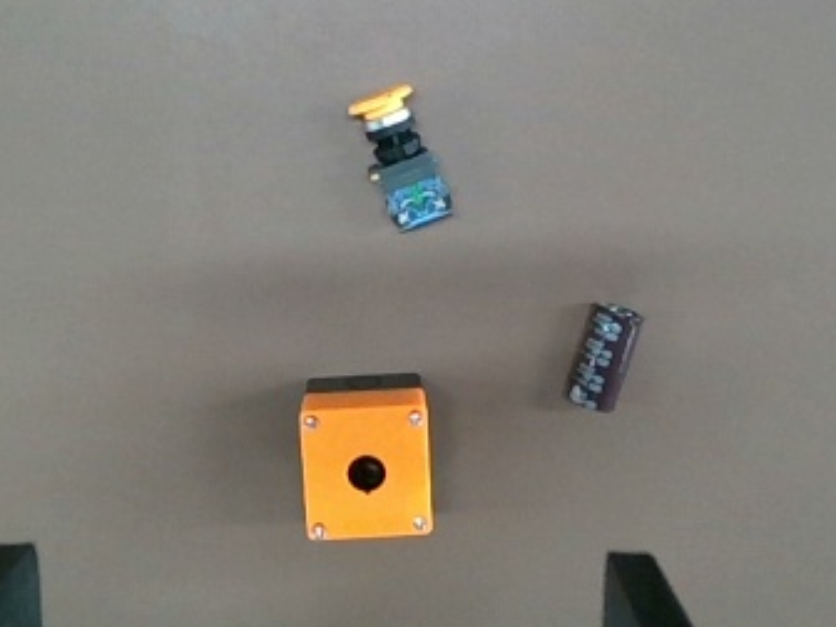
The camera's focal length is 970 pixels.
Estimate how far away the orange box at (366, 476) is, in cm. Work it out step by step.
Real size ≈ 9.3 cm
Endpoints: (362, 375), (369, 537)
Size in the image = sqrt((369 - 362)^2 + (537 - 375)^2) = 162 px
Depth = focal length * real size / size in the image = 970 * 9.3 / 162 = 55.7 cm
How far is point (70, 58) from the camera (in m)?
0.564
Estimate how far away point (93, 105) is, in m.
0.569
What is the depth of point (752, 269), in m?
0.593
